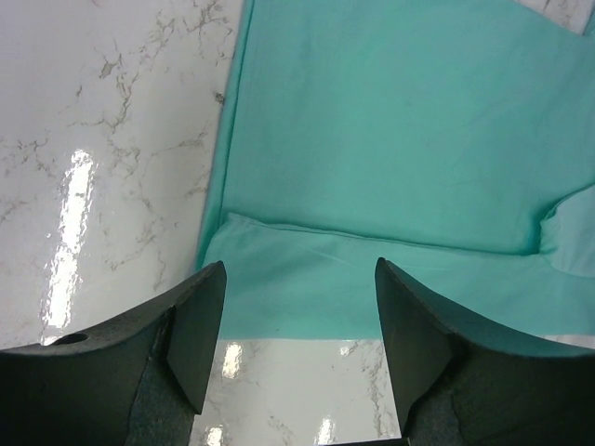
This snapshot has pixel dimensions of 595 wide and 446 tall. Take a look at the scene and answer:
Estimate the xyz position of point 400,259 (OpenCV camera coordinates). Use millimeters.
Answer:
(93, 33, 344)

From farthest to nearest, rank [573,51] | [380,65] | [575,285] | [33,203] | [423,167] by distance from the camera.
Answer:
[575,285], [573,51], [423,167], [380,65], [33,203]

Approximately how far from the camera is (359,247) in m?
0.32

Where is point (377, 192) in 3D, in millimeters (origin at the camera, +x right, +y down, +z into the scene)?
(67, -28, 322)

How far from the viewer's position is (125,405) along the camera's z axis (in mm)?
67

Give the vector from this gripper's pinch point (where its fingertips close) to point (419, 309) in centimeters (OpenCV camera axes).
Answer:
(3.2, 0.4, -5.5)

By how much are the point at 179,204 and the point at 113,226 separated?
0.04m

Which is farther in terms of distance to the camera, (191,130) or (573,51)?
(573,51)

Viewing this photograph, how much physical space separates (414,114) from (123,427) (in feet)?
1.05

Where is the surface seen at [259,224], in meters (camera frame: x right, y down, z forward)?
(-0.032, 0.000, 0.278)

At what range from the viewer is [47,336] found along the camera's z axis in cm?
23.6

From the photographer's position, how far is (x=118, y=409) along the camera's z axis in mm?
65

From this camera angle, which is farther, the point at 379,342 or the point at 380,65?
the point at 379,342

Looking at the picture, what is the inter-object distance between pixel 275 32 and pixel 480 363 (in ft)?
0.87

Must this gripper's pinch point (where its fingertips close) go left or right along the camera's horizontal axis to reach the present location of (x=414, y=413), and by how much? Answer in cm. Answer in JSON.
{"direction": "right", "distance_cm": 3.2}

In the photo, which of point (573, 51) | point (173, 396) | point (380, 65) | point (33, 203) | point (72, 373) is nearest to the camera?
point (72, 373)

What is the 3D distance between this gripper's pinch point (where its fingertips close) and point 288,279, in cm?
15.3

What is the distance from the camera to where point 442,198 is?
0.35 m

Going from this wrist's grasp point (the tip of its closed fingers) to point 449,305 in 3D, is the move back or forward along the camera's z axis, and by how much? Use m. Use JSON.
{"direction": "back", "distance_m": 0.053}

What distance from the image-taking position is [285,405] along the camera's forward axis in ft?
1.05

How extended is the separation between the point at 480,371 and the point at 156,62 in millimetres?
252

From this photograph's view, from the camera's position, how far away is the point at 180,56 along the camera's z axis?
0.792ft

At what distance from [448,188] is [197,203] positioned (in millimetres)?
238

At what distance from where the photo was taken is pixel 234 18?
25.1cm

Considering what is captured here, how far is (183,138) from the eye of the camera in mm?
250

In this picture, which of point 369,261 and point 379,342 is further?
point 379,342

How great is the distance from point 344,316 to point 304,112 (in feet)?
0.59
